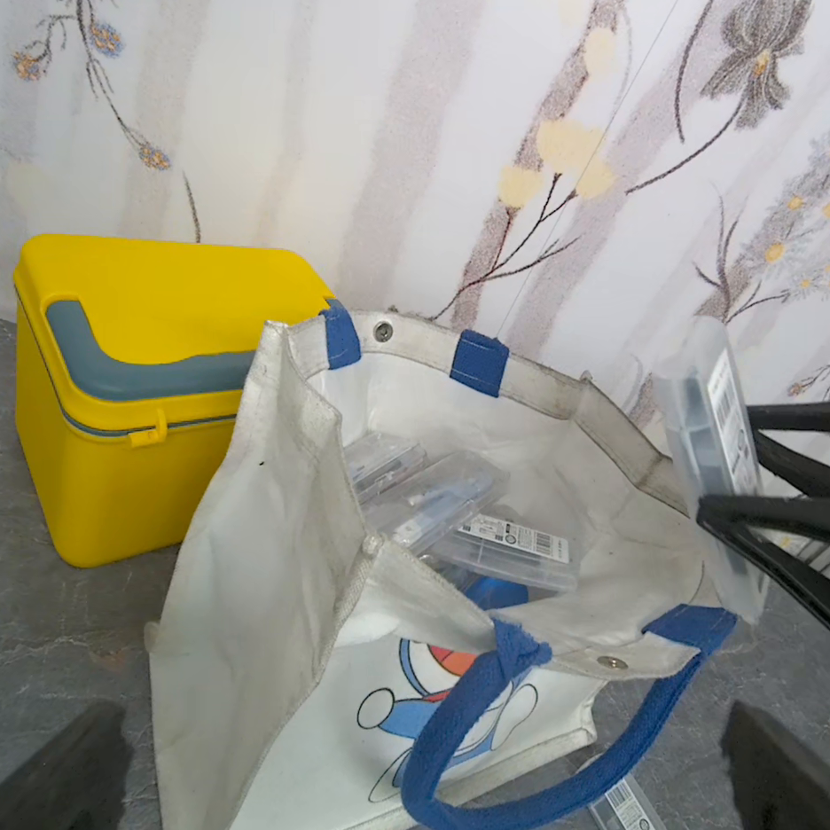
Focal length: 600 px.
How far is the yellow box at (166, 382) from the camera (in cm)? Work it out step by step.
Actual size: about 19.8 cm
Opposite edges: (157, 547), (175, 243)
Size in pixels = sqrt((175 - 157)^2 + (547 - 243)^2) = 305 px
Distance from the camera = focal length * actual size / size in pixels = 600 * 19.8 / 305 = 39.0 cm
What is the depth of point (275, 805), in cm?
29.3
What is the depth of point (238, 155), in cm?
49.8
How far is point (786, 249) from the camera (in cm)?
60.6
